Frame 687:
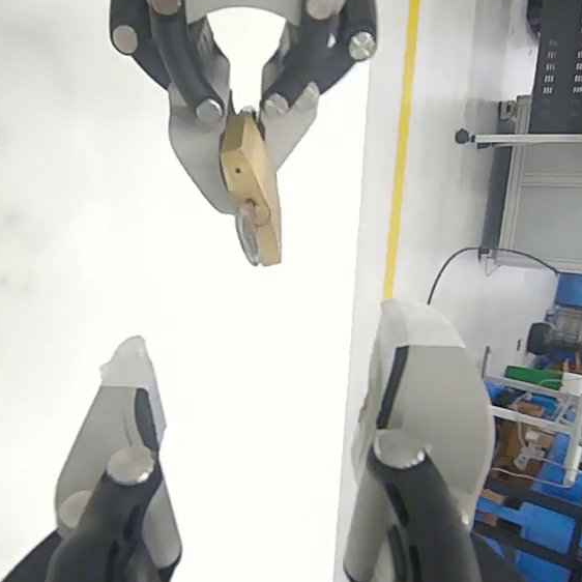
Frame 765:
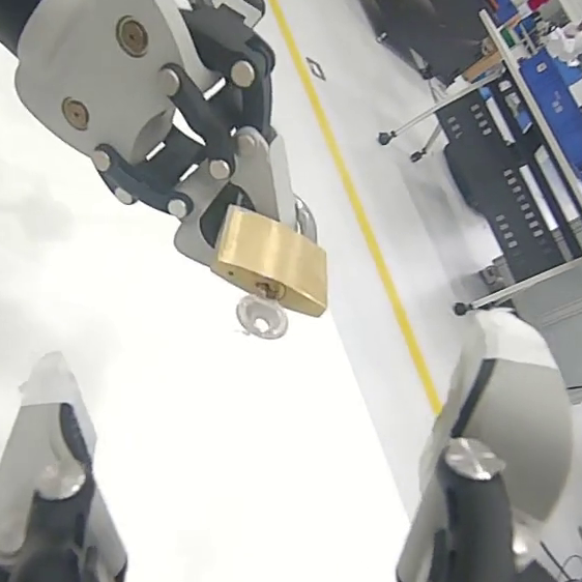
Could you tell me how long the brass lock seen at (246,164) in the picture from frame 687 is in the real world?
The object referred to as the brass lock seen at (246,164) in the picture from frame 687 is roughly 57 mm long.
